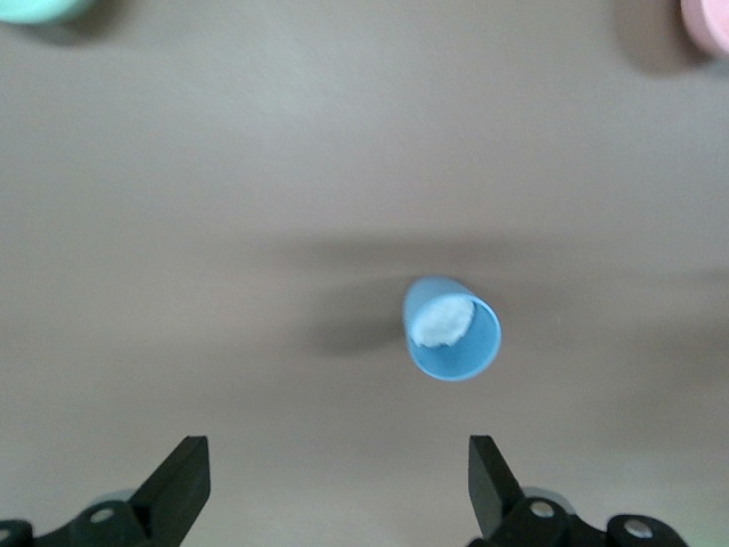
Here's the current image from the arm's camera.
The spot at <627, 482> has a depth from the camera of 553 millimeters.
Of the two, the spot at <463, 489> and the spot at <475, 247>, the one nearest the camera is the spot at <475, 247>.
The spot at <469, 418> lies at roughly 514 millimeters from the camera.
The camera is separated from the spot at <588, 462> by 541 millimeters.
